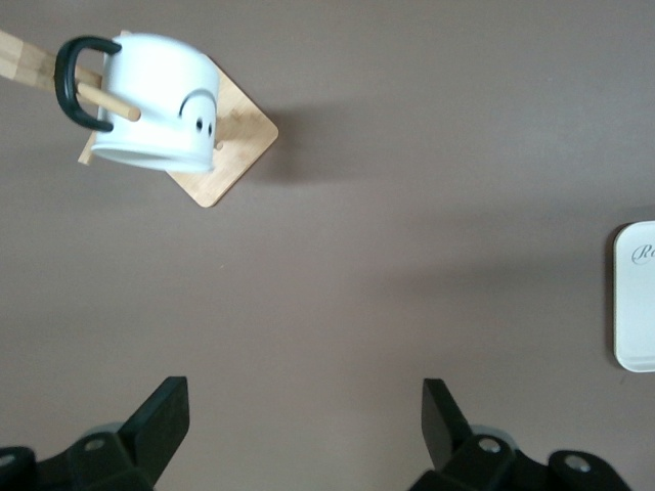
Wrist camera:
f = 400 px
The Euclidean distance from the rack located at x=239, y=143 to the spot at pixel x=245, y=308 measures two hundred forty-seven millimetres.
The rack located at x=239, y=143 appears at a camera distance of five hundred sixty-seven millimetres.
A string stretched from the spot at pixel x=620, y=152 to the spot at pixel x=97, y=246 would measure seven hundred seventy-eight millimetres.
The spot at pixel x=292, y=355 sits six hundred eighteen millimetres from the camera.
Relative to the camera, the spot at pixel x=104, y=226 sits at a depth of six hundred ten millimetres.
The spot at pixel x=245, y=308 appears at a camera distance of six hundred twelve millimetres.
